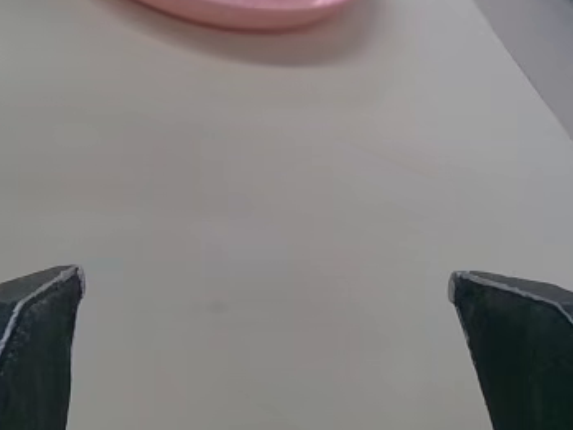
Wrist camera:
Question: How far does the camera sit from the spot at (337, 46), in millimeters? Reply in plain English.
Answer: From where the picture was taken, the spot at (337, 46) is about 342 millimeters away.

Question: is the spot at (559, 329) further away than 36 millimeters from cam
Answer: yep

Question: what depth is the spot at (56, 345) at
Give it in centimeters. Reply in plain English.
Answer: Relative to the camera, the spot at (56, 345) sits at a depth of 8.2 centimeters.

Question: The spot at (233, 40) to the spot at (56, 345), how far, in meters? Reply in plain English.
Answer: Between the spot at (233, 40) and the spot at (56, 345), the distance is 0.255 meters.

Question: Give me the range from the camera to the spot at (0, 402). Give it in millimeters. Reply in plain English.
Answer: The spot at (0, 402) sits 62 millimeters from the camera.

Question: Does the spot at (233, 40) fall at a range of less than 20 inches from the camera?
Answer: yep

